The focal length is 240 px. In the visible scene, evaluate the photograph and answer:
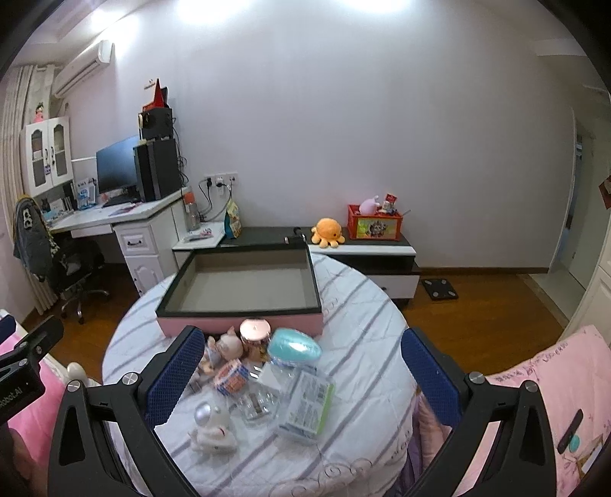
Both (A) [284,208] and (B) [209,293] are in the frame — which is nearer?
(B) [209,293]

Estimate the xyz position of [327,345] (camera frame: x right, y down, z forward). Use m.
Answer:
(0.041, 0.130, 0.354)

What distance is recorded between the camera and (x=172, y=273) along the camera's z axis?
1.321m

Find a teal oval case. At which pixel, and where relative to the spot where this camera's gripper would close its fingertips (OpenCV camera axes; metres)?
(294, 348), offset (-0.010, 0.074, 0.158)

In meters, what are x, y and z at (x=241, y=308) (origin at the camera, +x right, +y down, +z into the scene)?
(-0.111, 0.086, 0.426)

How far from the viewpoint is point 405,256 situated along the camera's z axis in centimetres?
127.6

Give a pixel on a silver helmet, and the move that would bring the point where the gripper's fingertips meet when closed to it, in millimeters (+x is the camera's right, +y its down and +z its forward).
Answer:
[212,424], offset (-99, 142, 72)

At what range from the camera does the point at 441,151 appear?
130.7cm

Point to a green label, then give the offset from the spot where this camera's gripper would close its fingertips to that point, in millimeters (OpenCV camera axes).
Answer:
(305, 403), offset (4, 121, 101)

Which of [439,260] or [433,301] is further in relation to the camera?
[439,260]

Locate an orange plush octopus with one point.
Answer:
(328, 231)

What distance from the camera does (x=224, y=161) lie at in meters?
1.403

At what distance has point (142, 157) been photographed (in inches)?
41.29

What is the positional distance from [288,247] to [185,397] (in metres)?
0.388

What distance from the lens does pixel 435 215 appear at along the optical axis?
153.5 centimetres

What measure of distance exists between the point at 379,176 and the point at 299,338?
1.410 m

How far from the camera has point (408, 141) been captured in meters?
1.301

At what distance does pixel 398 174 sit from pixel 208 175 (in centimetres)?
129.1

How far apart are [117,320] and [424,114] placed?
8.482ft

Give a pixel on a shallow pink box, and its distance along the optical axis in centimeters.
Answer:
[244, 285], 49.2 centimeters

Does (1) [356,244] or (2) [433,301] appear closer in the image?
(1) [356,244]

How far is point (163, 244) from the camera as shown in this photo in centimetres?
120.7

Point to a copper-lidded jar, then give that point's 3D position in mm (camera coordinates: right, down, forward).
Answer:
(255, 332), at (-64, 100, 319)
